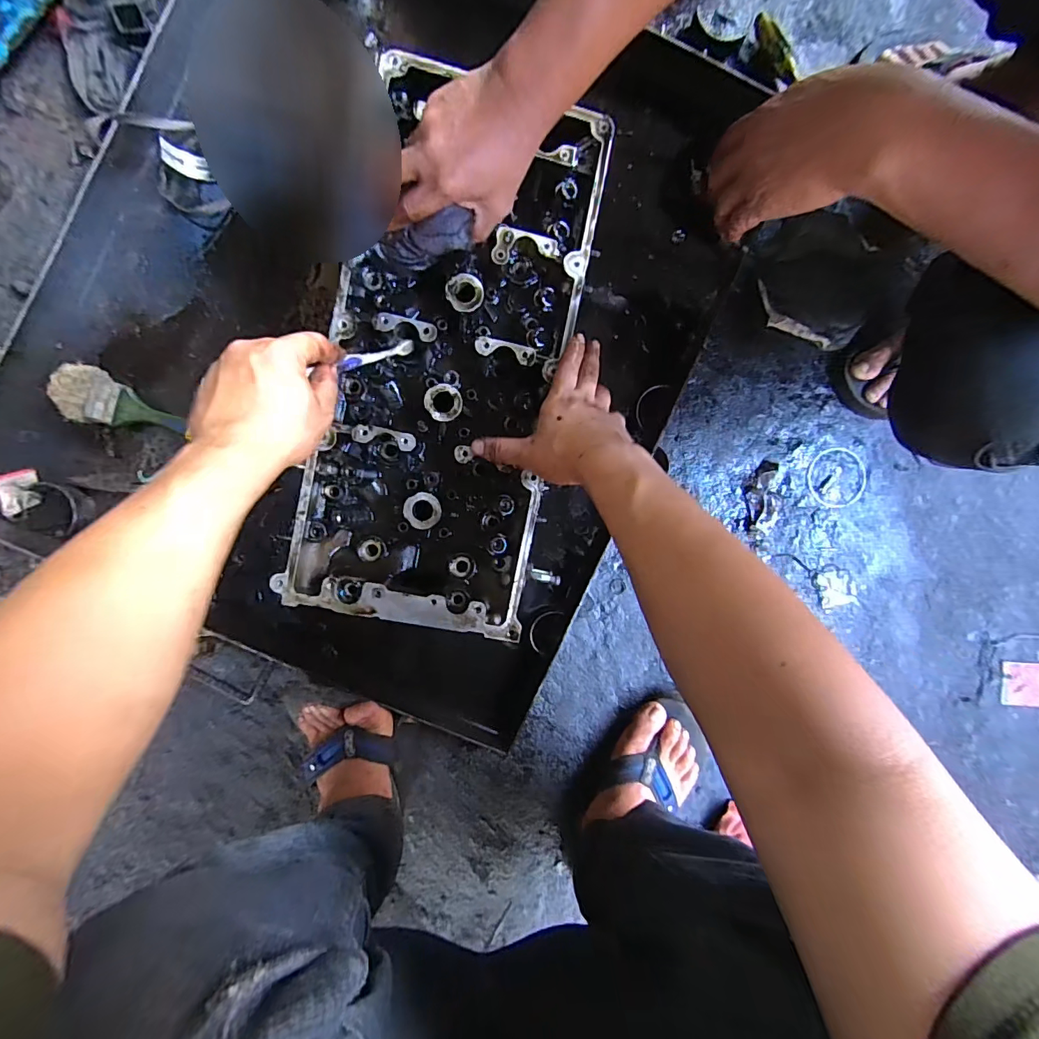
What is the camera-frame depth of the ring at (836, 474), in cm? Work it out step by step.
Edges: (805, 477), (868, 477)
Physical span across the line of sight ≈ 8.2 cm
Span in the image = 868 - 805 = 63 px
Focal length ≈ 460 px
Distance = focal length * physical span / span in the image = 460 * 8.2 / 63 = 59.9 cm
